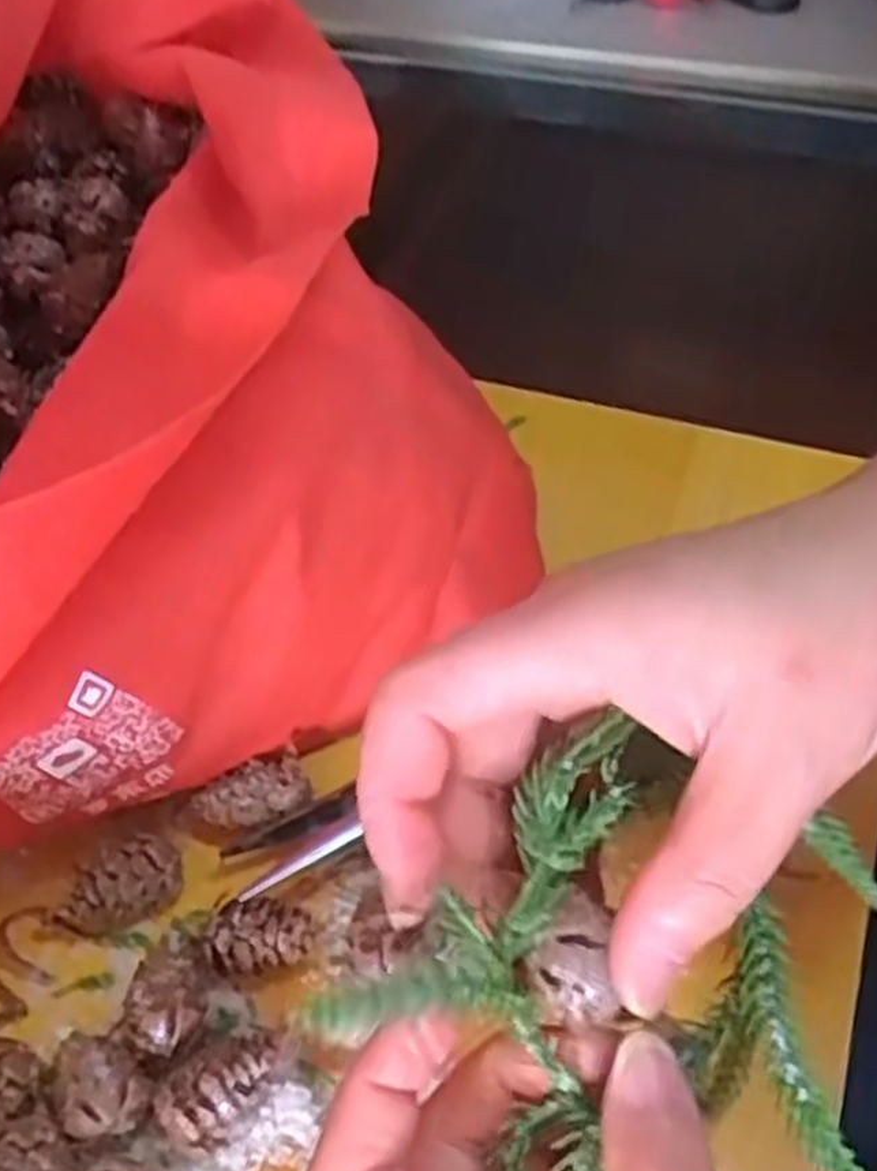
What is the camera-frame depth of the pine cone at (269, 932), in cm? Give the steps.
Opposite edges: (206, 937), (316, 937)
True size across the line of sight ≈ 3.2 cm
Size in pixels = 316 - 206 = 110 px
Focal length ≈ 1090 px
Depth = focal length * true size / size in pixels = 1090 * 3.2 / 110 = 31.7 cm
